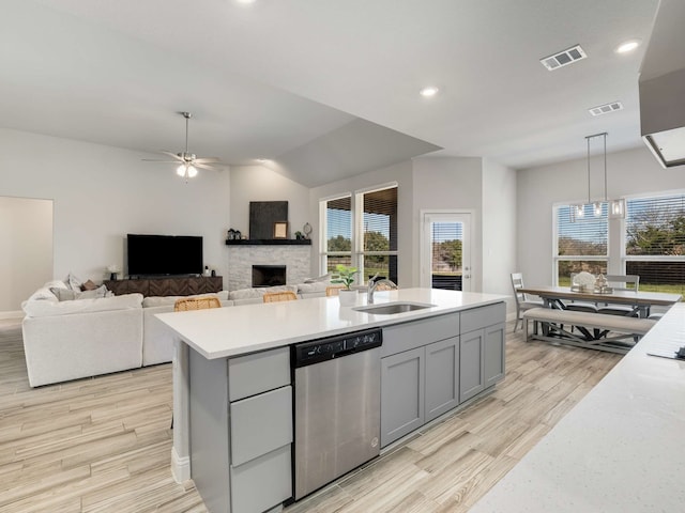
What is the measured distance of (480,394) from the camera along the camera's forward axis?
303cm

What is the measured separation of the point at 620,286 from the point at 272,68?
5.75 metres

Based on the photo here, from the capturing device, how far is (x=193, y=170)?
517cm

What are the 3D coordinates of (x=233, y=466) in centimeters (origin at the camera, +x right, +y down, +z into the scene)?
(-48, 93, 150)

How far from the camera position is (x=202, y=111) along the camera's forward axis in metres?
5.00

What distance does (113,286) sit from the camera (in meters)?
6.50

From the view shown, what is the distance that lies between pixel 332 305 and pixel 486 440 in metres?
1.45

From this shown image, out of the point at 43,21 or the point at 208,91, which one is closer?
the point at 43,21

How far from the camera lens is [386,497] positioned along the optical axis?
1817 mm

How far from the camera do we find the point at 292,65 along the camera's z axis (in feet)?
9.30

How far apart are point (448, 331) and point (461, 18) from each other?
2171 millimetres

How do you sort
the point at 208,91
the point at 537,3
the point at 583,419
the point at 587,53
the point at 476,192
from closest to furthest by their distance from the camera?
the point at 583,419, the point at 537,3, the point at 587,53, the point at 208,91, the point at 476,192

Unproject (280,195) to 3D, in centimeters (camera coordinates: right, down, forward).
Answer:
(-150, -150, 826)

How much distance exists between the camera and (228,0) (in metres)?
2.10

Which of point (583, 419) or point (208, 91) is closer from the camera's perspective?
point (583, 419)

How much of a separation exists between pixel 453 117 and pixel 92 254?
22.5 feet

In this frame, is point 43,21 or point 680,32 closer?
point 680,32

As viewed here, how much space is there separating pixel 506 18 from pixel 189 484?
3506mm

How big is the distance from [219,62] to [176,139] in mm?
4087

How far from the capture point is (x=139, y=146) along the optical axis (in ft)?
22.3

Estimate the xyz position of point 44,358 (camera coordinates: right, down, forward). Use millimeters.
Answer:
(-2895, 993, 3301)

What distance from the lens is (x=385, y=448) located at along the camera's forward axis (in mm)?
2150

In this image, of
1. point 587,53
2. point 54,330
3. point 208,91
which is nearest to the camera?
point 587,53
